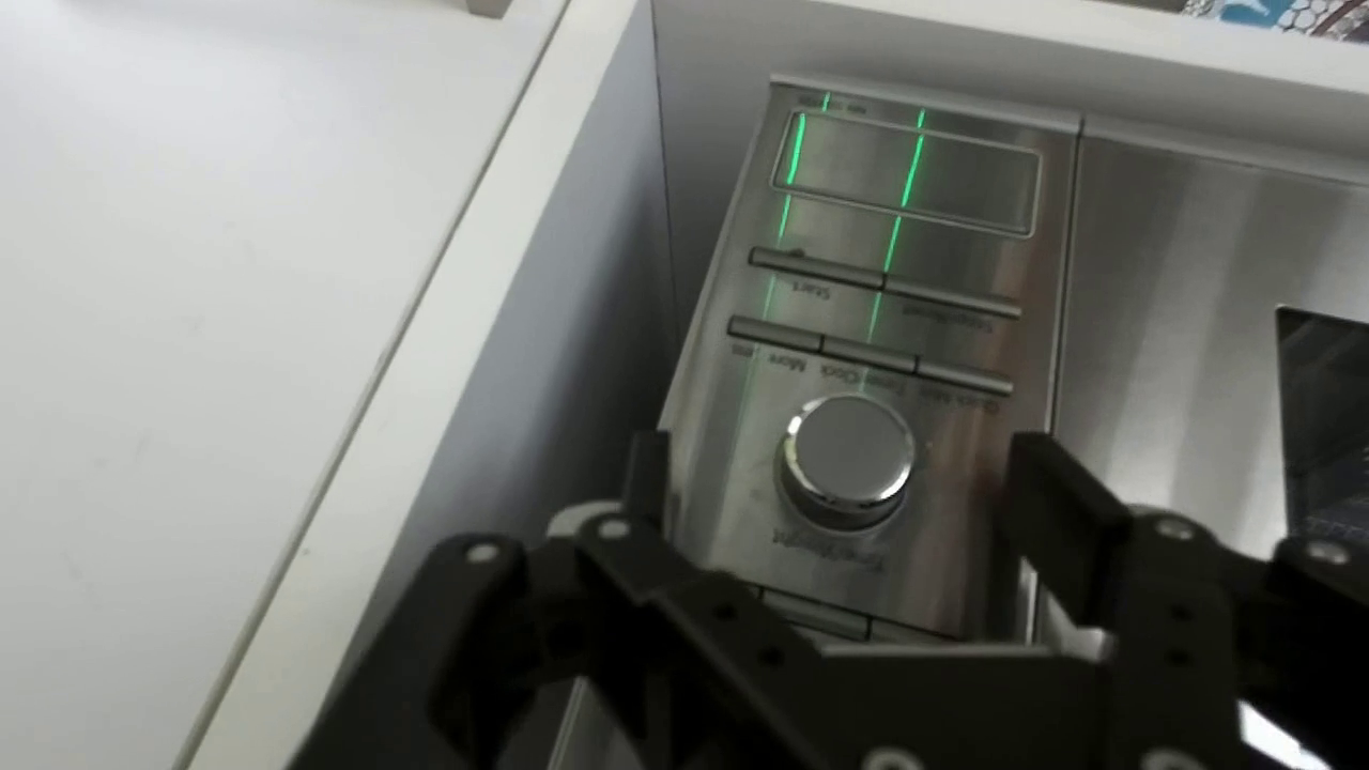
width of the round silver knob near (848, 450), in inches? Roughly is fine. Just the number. 1
